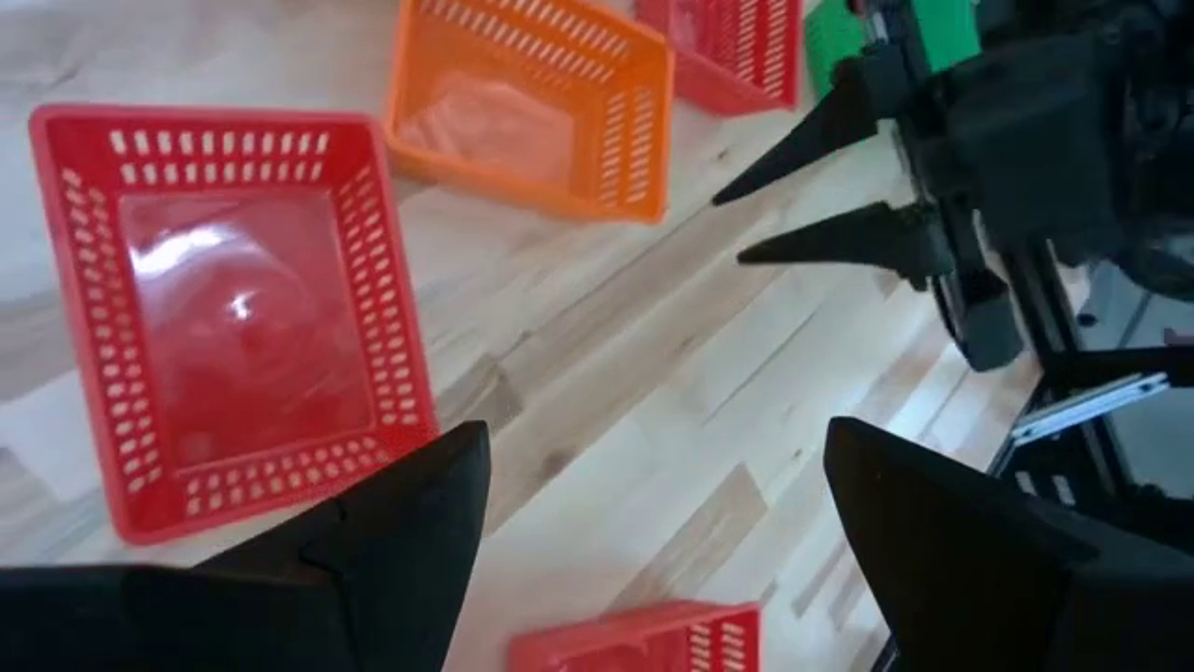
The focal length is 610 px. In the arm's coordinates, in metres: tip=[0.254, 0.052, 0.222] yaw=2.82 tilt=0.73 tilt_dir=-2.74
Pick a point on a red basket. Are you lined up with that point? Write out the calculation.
Red basket: pixel (221, 206)
Going straight down, the gripper lands at: (365, 423)
Gap right in the picture ≈ -0.067 m
Gap up in the picture ≈ 0.099 m
Picture right, in the arm's axes = (cos(yaw), sin(yaw)) = (cos(2.82), sin(2.82)) = (-0.949, 0.316)
Picture up, in the arm's axes = (-sin(yaw), cos(yaw)) = (-0.316, -0.949)
Move = gap right × picture right + gap up × picture up = -0.067 × (-0.949, 0.316) + 0.099 × (-0.316, -0.949) = (0.032, -0.115) m
Goal = tip + move = (0.254, 0.052) + (0.032, -0.115) = (0.286, -0.063) m
Distance to move = √(0.032² + (-0.115)²) = 0.119 m
Lined up (within 0.02 m)? 0.119 ≥ 0.02, so no
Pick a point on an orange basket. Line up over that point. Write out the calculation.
Orange basket: pixel (528, 122)
Going straight down, the gripper lands at: (365, 423)
Gap right in the picture ≈ 0.087 m
Gap up in the picture ≈ 0.180 m
Picture right, in the arm's axes = (cos(yaw), sin(yaw)) = (cos(2.82), sin(2.82)) = (-0.949, 0.316)
Picture up, in the arm's axes = (-sin(yaw), cos(yaw)) = (-0.316, -0.949)
Move = gap right × picture right + gap up × picture up = 0.087 × (-0.949, 0.316) + 0.180 × (-0.316, -0.949) = (-0.139, -0.143) m
Goal = tip + move = (0.254, 0.052) + (-0.139, -0.143) = (0.115, -0.091) m
Distance to move = √((-0.139)² + (-0.143)²) = 0.199 m
Lined up already (within 0.02 m)? 0.199 ≥ 0.02, so no
